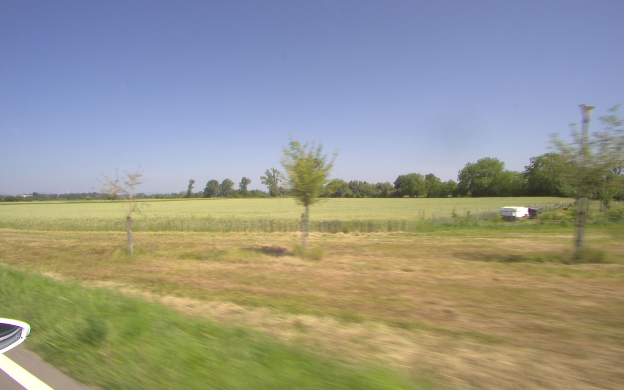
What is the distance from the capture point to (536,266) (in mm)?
9021

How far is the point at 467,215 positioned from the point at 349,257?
1730 centimetres

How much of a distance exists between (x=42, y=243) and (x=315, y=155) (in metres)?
14.7

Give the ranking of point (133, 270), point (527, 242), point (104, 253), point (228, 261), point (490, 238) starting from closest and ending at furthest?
point (133, 270) → point (228, 261) → point (104, 253) → point (527, 242) → point (490, 238)

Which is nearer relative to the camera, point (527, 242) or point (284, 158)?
point (284, 158)

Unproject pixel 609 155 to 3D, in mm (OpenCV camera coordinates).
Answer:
(8502, -1248, 9138)

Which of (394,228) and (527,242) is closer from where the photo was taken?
(527,242)

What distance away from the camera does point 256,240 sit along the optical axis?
52.2ft

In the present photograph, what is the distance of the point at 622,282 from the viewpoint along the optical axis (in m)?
7.01

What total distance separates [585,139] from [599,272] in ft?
12.1

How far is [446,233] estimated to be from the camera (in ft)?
60.1

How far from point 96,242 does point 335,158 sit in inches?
507

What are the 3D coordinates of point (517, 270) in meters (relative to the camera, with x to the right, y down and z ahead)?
(5.40, 1.77, 8.42)

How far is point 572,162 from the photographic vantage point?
8.67m

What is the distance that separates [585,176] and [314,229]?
41.5 ft

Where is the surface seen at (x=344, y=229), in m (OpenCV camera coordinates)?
(1.85, 1.62, 18.73)

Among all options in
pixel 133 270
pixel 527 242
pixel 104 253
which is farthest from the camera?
pixel 527 242

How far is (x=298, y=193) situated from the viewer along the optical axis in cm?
1094

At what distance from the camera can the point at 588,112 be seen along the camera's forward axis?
8.87 m

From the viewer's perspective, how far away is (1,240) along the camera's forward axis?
1686 cm

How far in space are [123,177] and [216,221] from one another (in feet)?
24.8

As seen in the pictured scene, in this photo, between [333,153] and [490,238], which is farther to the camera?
[490,238]

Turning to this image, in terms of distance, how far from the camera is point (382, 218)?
1971 cm
